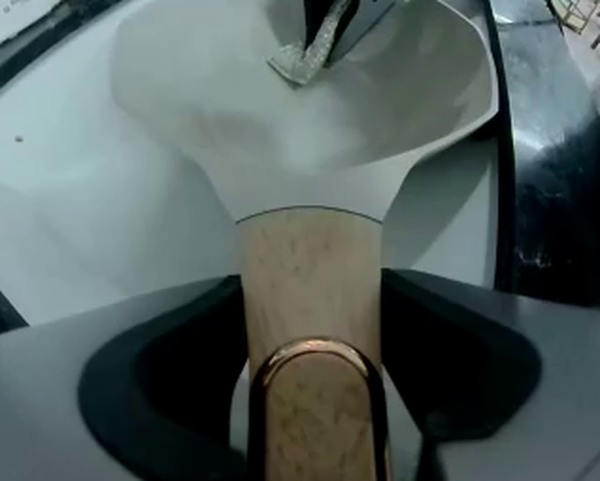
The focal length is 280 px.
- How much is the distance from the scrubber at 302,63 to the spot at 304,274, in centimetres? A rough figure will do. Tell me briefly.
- Measured in 3D, the distance from the scrubber at 302,63 to the spot at 304,274 is 23 cm.
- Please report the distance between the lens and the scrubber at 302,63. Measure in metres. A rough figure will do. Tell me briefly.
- Seen from the camera, the scrubber at 302,63 lies at a depth of 0.24 m.
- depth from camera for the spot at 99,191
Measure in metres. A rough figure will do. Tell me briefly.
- From the lens, the spot at 99,191 is about 0.18 m away.
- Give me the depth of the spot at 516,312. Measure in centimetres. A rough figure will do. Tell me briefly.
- The spot at 516,312 has a depth from the camera of 6 cm.
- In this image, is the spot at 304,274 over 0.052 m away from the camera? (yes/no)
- Yes.
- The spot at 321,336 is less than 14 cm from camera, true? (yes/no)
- Yes.
